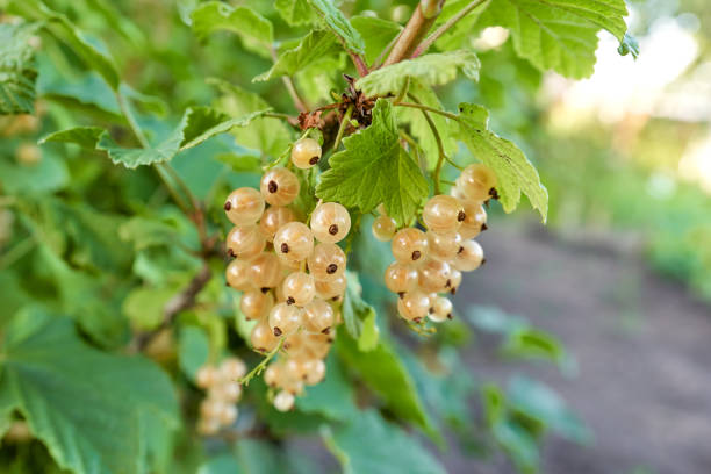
The twig at pixel column 174, row 308 is approximately 0.5 centimetres in width.
The estimated width of the hanging bunch of berries at pixel column 287, row 273 is 2.7 centimetres.
Along the camera's viewing axis, the berry stem at pixel column 263, row 364 is 14.9 centimetres out.
Physically, the hanging bunch of berries at pixel column 287, row 273 is about 5.9 centimetres in length.
The hanging bunch of berries at pixel column 287, row 273 has a depth from the camera of 16.7 centimetres.
The green leaf at pixel column 165, row 149 has a depth from the camera of 16.0 centimetres.
